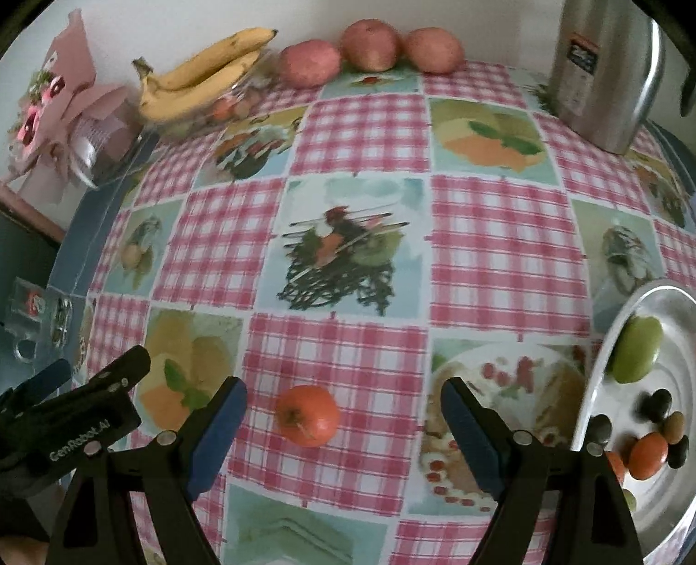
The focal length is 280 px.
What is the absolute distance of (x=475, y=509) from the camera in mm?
118

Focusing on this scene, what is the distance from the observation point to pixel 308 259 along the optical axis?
205 millimetres

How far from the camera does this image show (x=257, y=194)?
24.1cm

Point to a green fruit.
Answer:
(637, 349)

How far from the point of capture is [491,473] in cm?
6.0

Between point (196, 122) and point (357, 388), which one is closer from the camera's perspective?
point (357, 388)

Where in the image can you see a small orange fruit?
(648, 456)

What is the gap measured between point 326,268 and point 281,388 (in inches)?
3.48

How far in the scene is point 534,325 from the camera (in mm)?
154

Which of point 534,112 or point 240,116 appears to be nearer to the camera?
point 534,112

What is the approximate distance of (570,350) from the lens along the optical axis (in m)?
0.141

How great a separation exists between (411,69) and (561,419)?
39.8 cm

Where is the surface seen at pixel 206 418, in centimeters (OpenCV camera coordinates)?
(-4.6, 4.4, 7.6)

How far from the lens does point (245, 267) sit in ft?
0.703

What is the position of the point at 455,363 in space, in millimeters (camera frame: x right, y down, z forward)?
(65, 48, 158)

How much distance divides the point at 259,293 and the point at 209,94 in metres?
0.271

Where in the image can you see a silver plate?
(674, 495)

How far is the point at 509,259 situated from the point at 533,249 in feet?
0.077

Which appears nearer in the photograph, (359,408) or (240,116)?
(359,408)

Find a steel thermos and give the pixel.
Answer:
(606, 67)

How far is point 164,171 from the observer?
0.998 ft
